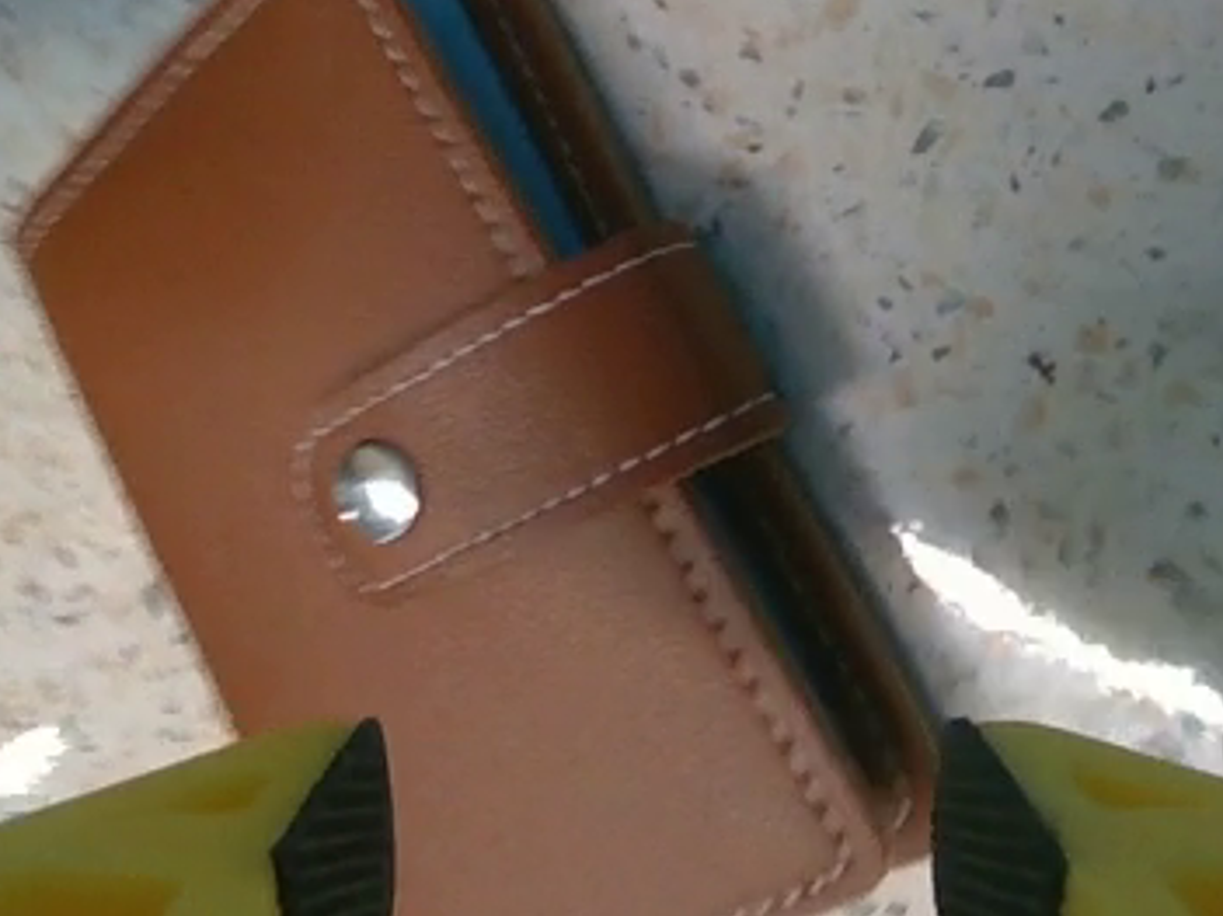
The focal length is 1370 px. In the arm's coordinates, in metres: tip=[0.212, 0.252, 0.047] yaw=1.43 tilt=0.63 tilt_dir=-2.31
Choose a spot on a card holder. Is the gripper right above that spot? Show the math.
Card holder: pixel (611, 642)
Spot straight below the gripper: (883, 608)
Gap right in the image ≈ -0.021 m
Gap up in the image ≈ -0.002 m
Image right, in the arm's axes = (cos(yaw), sin(yaw)) = (cos(1.43), sin(1.43)) = (0.140, 0.990)
Image up, in the arm's axes = (-sin(yaw), cos(yaw)) = (-0.990, 0.140)
Move = gap right · image right + gap up · image up = -0.021 · (0.140, 0.990) + (-0.002) · (-0.990, 0.140) = (-0.001, -0.021) m
Goal = tip + move = (0.212, 0.252) + (-0.001, -0.021) = (0.211, 0.231) m
Length of the move = √((-0.001)² + (-0.021)²) = 0.021 m
Lined up (within 0.02 m)? 0.021 ≥ 0.02, so no
